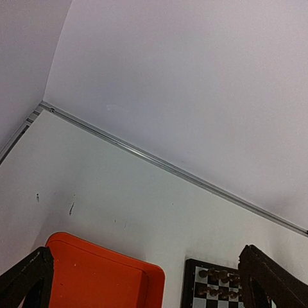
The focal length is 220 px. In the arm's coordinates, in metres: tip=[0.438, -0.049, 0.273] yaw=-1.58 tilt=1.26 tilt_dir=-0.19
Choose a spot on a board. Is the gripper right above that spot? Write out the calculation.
Board: pixel (200, 282)
Going straight down, the gripper lands at: (59, 292)
Gap right in the picture ≈ 0.258 m
Gap up in the picture ≈ 0.040 m
Picture right, in the arm's axes = (cos(yaw), sin(yaw)) = (cos(-1.58), sin(-1.58)) = (-0.009, -1.000)
Picture up, in the arm's axes = (-sin(yaw), cos(yaw)) = (1.000, -0.009)
Move = gap right × picture right + gap up × picture up = 0.258 × (-0.009, -1.000) + 0.040 × (1.000, -0.009) = (0.038, -0.258) m
New position = tip + move = (0.438, -0.049) + (0.038, -0.258) = (0.476, -0.307) m
Distance to move = √(0.038² + (-0.258)²) = 0.261 m
Lined up (within 0.02 m)? 0.261 ≥ 0.02, so no
